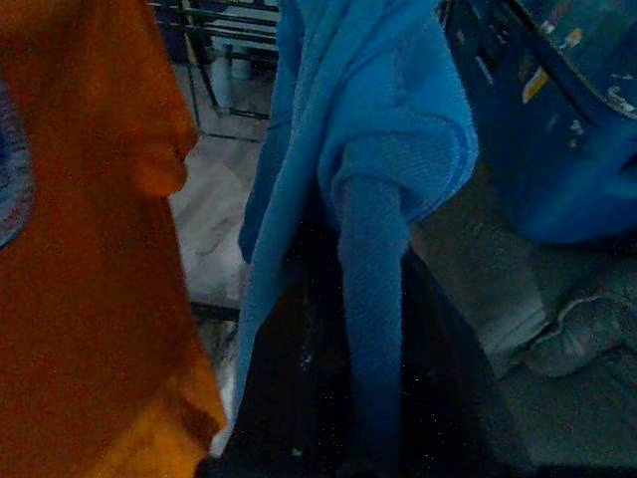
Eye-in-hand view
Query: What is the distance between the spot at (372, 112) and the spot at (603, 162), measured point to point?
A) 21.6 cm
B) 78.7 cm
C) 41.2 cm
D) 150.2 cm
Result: C) 41.2 cm
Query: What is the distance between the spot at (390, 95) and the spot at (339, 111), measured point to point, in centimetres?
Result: 0.9 cm.
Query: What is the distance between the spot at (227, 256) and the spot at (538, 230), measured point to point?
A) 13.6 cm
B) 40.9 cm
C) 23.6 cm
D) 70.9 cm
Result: D) 70.9 cm
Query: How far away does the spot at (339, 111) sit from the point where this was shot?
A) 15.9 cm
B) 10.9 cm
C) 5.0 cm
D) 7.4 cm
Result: D) 7.4 cm
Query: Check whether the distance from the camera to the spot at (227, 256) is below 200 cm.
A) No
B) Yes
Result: B) Yes
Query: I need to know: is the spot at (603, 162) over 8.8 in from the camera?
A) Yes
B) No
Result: A) Yes
